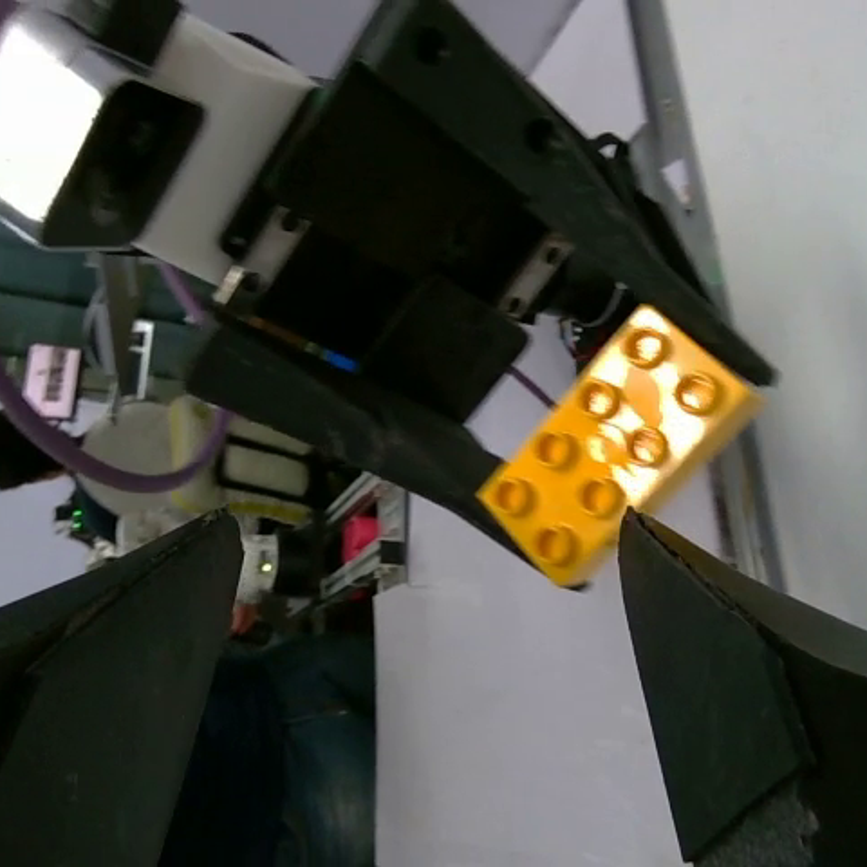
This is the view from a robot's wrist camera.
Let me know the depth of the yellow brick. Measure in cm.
Around 16.1 cm.
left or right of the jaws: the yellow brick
Right.
